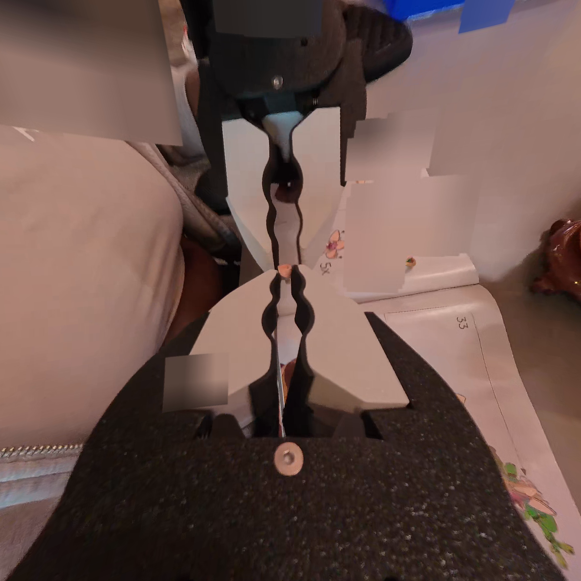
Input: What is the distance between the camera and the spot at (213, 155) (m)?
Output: The depth is 0.139 metres.
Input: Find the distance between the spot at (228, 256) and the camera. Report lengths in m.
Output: That's 0.347 metres.
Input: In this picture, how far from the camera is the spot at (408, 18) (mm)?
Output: I'd say 352 millimetres.
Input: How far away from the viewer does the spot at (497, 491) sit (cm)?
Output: The camera is 4.8 centimetres from the spot at (497, 491).
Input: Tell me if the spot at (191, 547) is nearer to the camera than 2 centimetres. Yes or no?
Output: No
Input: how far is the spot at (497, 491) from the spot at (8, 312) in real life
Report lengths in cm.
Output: Somewhere around 19.2 centimetres.
